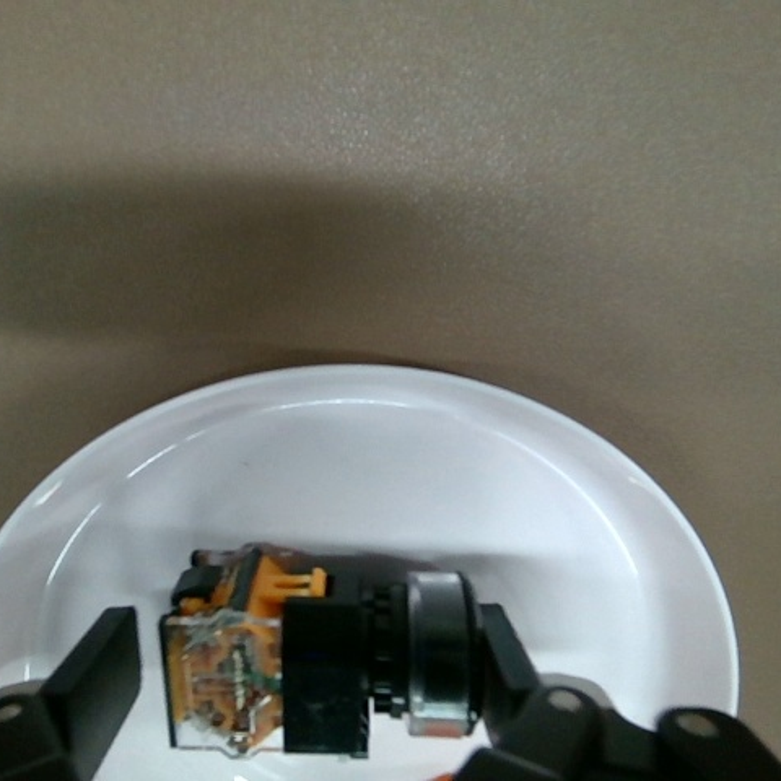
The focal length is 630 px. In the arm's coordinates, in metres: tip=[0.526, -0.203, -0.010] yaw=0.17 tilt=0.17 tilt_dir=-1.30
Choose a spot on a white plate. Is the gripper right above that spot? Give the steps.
White plate: pixel (448, 471)
Where the gripper would land: (303, 622)
Offset right in the image ≈ 0.034 m
Offset up in the image ≈ 0.046 m
Image right, in the arm's axes = (cos(yaw), sin(yaw)) = (cos(0.17), sin(0.17)) = (0.986, 0.169)
Image up, in the arm's axes = (-sin(yaw), cos(yaw)) = (-0.169, 0.986)
Move = offset right × image right + offset up × image up = 0.034 × (0.986, 0.169) + 0.046 × (-0.169, 0.986) = (0.026, 0.051) m
Target = tip + move = (0.526, -0.203) + (0.026, 0.051) = (0.552, -0.152) m
Length of the move = √(0.026² + 0.051²) = 0.057 m
Lined up (within 0.02 m)? 0.057 ≥ 0.02, so no
